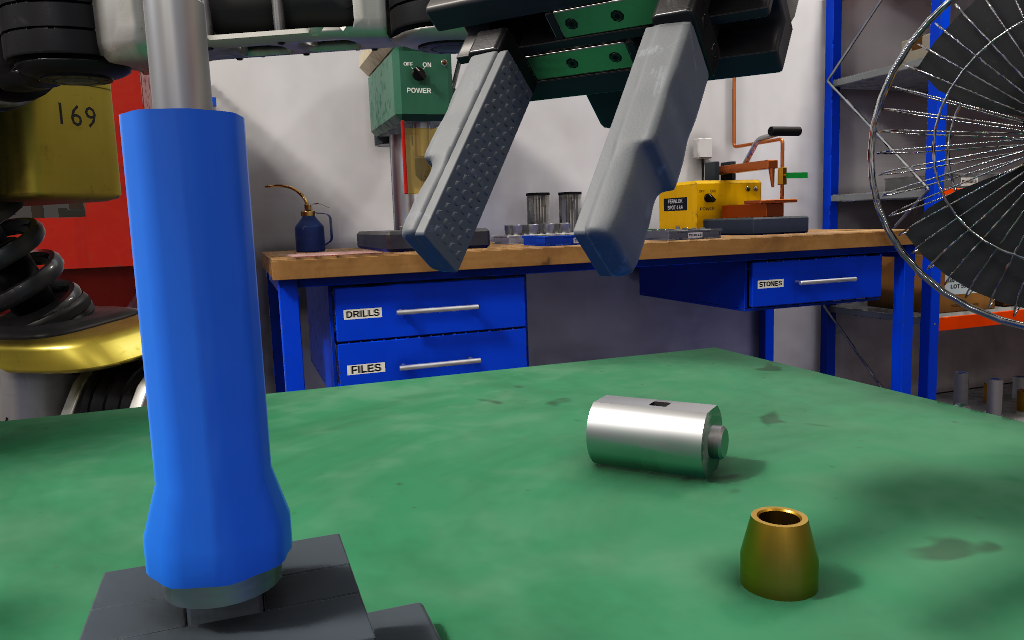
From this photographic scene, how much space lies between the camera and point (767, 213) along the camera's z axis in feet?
7.310

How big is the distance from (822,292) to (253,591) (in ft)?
7.145

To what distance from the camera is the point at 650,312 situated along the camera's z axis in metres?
2.729

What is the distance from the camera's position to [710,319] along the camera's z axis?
281.8 centimetres

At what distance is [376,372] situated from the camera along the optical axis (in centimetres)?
173.2

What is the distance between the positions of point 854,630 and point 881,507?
108 mm

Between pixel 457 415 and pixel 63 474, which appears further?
pixel 457 415

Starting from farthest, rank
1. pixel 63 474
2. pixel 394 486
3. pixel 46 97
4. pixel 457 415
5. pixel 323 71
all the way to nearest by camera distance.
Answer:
pixel 323 71 → pixel 46 97 → pixel 457 415 → pixel 63 474 → pixel 394 486

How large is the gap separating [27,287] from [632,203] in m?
0.767

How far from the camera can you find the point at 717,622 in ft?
0.770

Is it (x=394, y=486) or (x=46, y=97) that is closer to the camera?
(x=394, y=486)

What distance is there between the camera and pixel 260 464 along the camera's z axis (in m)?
0.172

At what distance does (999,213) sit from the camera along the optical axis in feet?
2.783

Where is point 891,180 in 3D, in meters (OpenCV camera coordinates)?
(1.343, -0.493, 2.707)

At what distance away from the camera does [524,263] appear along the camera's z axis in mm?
1791

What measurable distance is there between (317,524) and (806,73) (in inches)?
116.42

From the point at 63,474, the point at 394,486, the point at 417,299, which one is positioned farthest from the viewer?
the point at 417,299

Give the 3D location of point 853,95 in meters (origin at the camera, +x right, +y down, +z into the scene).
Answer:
(1.307, -0.859, 2.928)

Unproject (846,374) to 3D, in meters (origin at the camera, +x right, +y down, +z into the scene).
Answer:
(1.340, 0.218, 3.065)

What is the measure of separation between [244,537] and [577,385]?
42.3cm

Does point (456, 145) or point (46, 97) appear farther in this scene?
point (46, 97)

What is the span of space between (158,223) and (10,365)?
706 millimetres

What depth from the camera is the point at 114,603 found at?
181 millimetres
